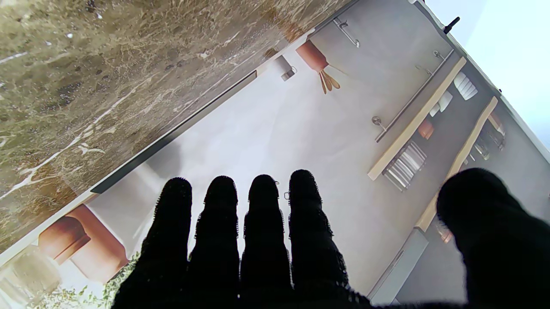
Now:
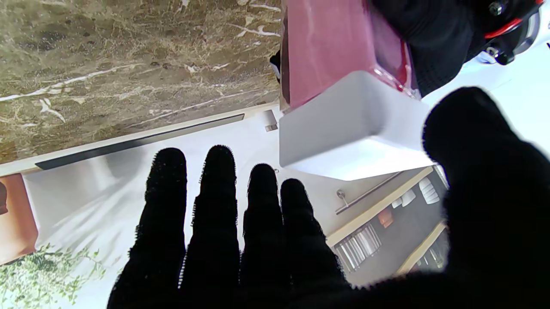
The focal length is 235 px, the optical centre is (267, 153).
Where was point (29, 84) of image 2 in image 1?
[64, 139]
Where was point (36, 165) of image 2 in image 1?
[91, 191]
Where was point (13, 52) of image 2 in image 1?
[40, 120]
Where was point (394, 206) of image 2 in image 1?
[432, 114]
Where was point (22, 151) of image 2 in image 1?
[78, 189]
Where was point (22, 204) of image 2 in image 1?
[99, 228]
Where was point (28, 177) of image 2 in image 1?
[91, 205]
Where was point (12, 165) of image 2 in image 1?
[74, 201]
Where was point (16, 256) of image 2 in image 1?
[116, 270]
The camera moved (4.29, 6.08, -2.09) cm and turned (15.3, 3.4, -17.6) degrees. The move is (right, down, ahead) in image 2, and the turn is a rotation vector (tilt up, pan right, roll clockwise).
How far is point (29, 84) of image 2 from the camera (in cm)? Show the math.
Same point in image 1: (64, 139)
Lens distortion: small
With the camera's turn undone = (64, 139) rotated by (-15.3, -3.4, 17.6) degrees = (47, 136)
Shift in y = 136 − 84 = 52 px
Pixels from centre = 136 − 153 = -17 px
Depth = (focal length × move down − pixels from centre × move ahead) / shift = (235 × 6.08 − (-17) × (-2.09)) / 52 = (1428.8 − 35.53) / 52 = 1393.27 / 52 = 26.8 cm
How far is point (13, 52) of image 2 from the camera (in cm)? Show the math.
Same point in image 1: (40, 120)
Lens distortion: too large to triangulate
Depth by eye ≈ 21.9 cm
